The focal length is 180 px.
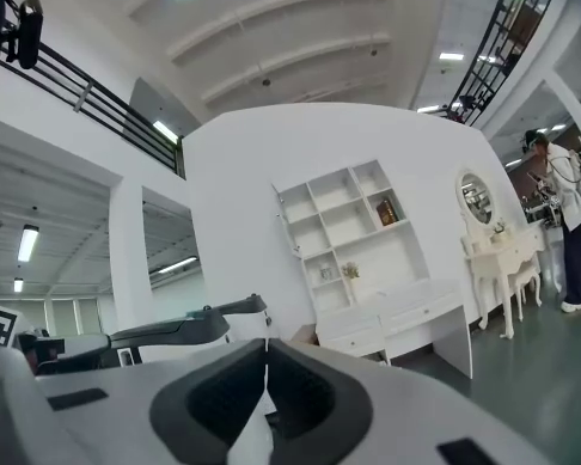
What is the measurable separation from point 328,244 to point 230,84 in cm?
518.3

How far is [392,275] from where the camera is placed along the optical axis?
5.160 ft

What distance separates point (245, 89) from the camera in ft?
14.182

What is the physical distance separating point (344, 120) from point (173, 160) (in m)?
2.460

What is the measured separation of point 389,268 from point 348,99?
18.336 feet

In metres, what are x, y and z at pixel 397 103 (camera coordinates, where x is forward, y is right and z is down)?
(4.624, 3.339, -3.940)

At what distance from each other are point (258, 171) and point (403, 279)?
1893 millimetres

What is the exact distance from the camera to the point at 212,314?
72.0 cm

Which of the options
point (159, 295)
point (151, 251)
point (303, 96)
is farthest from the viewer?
point (303, 96)

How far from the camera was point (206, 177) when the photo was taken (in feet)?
7.191

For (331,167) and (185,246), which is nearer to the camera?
(331,167)

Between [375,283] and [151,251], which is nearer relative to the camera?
[375,283]

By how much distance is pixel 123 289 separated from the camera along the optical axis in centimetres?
94.5

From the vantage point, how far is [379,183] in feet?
5.565

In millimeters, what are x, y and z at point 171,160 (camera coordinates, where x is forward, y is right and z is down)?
(2312, -1772, -1142)

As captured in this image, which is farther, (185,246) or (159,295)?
(159,295)

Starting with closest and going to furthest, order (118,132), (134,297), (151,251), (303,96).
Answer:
(134,297) < (118,132) < (151,251) < (303,96)

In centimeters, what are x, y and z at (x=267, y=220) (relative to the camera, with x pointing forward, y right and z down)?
(190.0, -24.5, -12.9)

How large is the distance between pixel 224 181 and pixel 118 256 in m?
1.461

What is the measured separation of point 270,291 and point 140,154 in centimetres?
204.6

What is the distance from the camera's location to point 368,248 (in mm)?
1671

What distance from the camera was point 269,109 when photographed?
2.263 metres

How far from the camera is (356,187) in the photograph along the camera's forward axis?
1.577 meters
